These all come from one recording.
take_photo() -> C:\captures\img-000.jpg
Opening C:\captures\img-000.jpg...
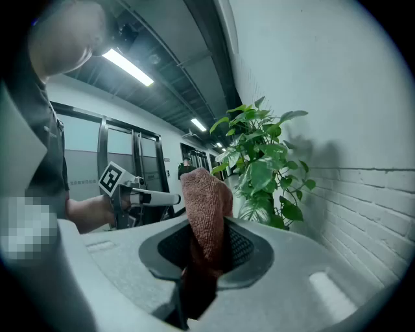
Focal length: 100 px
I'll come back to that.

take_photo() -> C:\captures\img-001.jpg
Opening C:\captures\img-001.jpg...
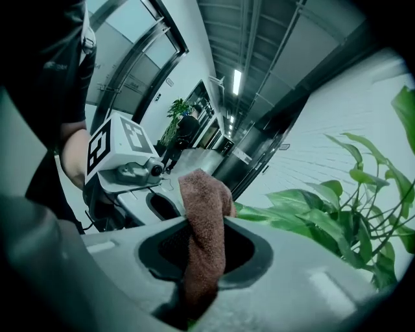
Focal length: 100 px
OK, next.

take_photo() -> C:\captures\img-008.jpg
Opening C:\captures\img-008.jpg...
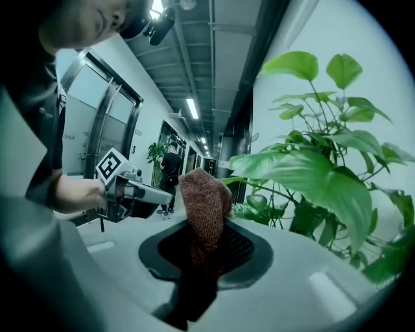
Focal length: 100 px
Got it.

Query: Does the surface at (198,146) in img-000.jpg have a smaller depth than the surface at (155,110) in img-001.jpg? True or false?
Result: false
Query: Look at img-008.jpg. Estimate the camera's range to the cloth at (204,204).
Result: 0.09 m
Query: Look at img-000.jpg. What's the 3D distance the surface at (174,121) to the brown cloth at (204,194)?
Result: 4.01 m
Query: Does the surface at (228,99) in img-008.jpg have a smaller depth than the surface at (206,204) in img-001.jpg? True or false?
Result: false
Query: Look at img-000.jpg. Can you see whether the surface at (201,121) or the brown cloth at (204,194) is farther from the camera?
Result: the surface at (201,121)
